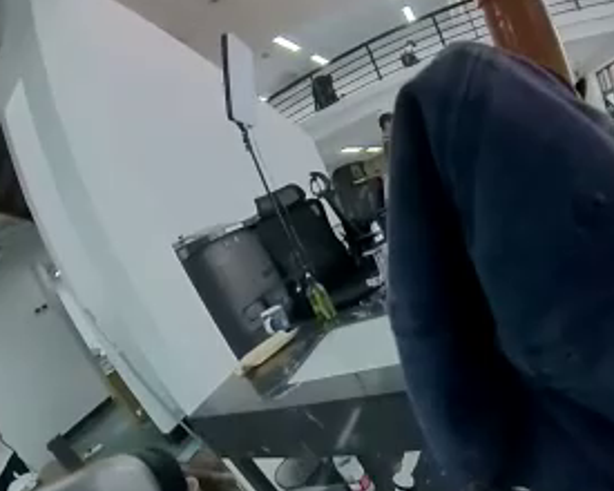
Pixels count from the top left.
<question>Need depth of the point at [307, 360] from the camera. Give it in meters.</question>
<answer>0.831</answer>
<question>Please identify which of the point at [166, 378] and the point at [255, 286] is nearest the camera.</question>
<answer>point at [166, 378]</answer>
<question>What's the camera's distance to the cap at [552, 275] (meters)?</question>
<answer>0.088</answer>
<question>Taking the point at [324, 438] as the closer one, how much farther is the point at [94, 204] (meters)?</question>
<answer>0.661</answer>
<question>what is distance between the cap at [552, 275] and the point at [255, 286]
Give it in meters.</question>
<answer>1.885</answer>
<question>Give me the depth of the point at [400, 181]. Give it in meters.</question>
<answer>0.112</answer>
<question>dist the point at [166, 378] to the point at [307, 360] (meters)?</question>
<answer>0.822</answer>
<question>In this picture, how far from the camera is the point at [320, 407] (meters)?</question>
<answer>0.590</answer>
